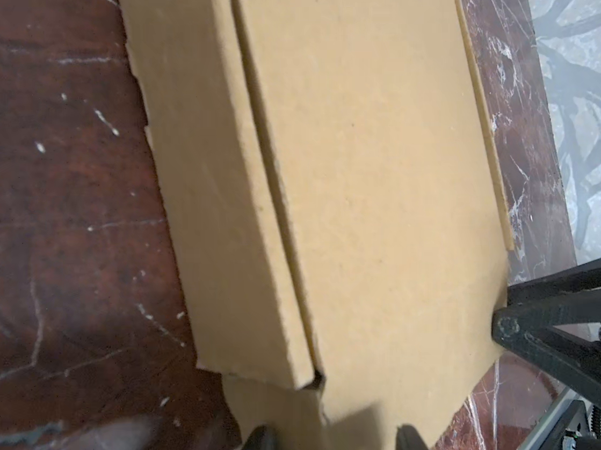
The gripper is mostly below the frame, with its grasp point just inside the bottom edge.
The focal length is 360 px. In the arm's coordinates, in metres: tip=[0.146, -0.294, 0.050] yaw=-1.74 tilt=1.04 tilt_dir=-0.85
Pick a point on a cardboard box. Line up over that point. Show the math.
Cardboard box: pixel (303, 60)
Going straight down, the gripper lands at: (336, 445)
Gap right in the image ≈ -0.026 m
Gap up in the image ≈ 0.089 m
Image right, in the arm's axes = (cos(yaw), sin(yaw)) = (cos(-1.74), sin(-1.74)) = (-0.168, -0.986)
Image up, in the arm's axes = (-sin(yaw), cos(yaw)) = (0.986, -0.168)
Move = gap right · image right + gap up · image up = -0.026 · (-0.168, -0.986) + 0.089 · (0.986, -0.168) = (0.092, 0.011) m
Goal = tip + move = (0.146, -0.294) + (0.092, 0.011) = (0.238, -0.283) m
Length of the move = √(0.092² + 0.011²) = 0.093 m
Lined up before the move (within 0.02 m)? 0.093 ≥ 0.02, so no
